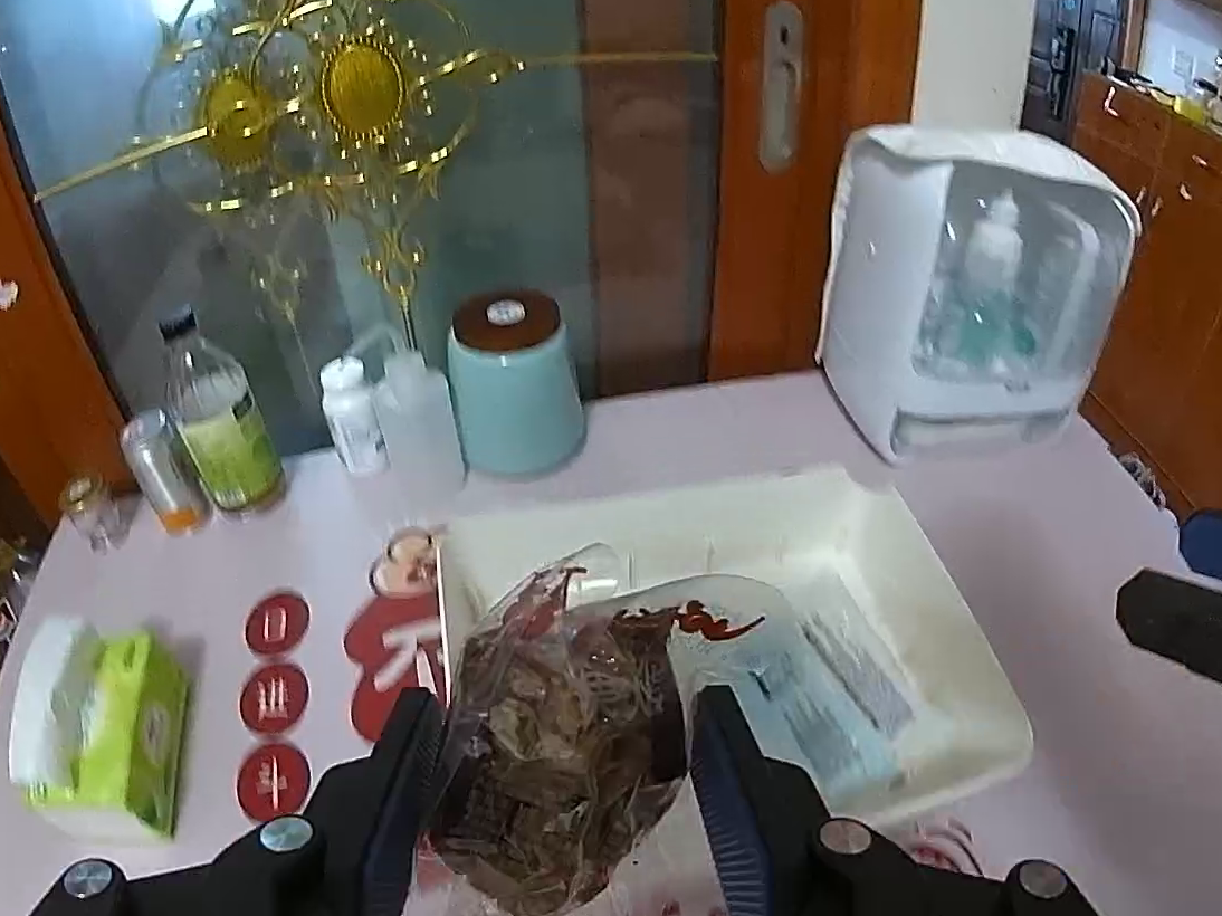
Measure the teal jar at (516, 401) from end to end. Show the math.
Actual size: about 15.7 cm
Opposite edges: (495, 291), (531, 473)
Size in pixels = sqrt((531 - 495)^2 + (473 - 291)^2) = 186 px
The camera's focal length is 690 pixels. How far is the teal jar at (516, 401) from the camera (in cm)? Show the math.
Depth = focal length * actual size / size in pixels = 690 * 15.7 / 186 = 58.2 cm
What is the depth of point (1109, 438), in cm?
163.1
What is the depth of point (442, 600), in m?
0.403
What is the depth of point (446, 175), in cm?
51.6
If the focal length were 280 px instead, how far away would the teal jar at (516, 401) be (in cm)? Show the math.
Depth = focal length * actual size / size in pixels = 280 * 15.7 / 186 = 23.6 cm
